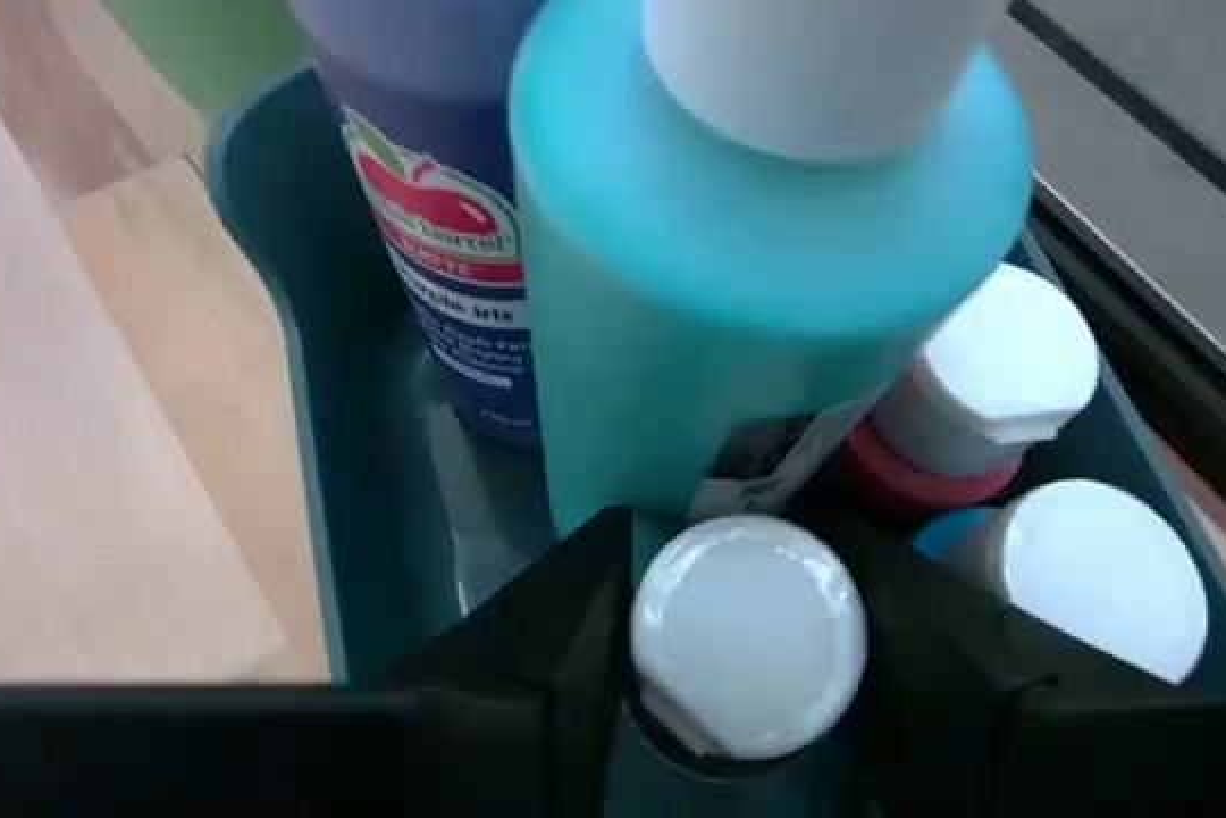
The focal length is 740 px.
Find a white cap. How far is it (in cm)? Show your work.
Position in the image: (745, 605)
Edge pixels: (748, 516), (748, 760)
Size in pixels = 760 - 516 = 244 px
True size ~ 2.6 cm
Distance from the camera = focal length * true size / size in pixels = 740 * 2.6 / 244 = 7.9 cm
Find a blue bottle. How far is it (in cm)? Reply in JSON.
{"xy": [773, 148], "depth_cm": 5.7}
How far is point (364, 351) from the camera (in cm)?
18.0
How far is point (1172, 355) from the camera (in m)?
0.211
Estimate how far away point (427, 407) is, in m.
0.194
